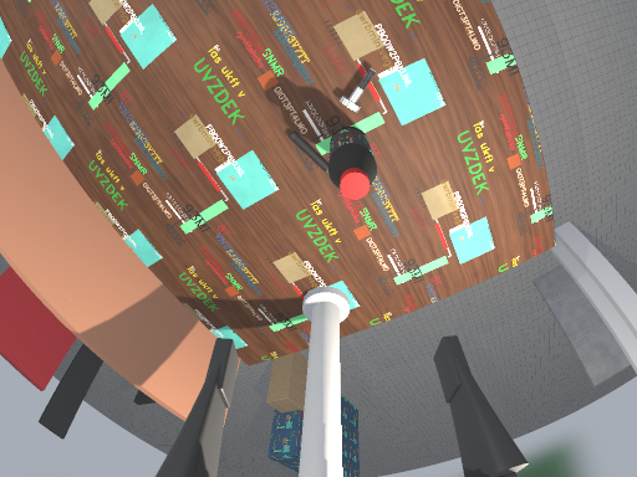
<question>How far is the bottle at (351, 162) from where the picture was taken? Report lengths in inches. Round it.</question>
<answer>13</answer>
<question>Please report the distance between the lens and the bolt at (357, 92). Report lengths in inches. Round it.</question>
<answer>16</answer>
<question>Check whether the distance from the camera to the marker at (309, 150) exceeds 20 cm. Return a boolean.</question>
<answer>True</answer>
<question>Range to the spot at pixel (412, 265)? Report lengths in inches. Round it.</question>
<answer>22</answer>
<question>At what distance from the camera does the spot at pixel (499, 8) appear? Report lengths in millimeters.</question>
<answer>970</answer>
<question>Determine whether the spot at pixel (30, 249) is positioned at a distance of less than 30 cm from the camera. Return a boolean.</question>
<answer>False</answer>
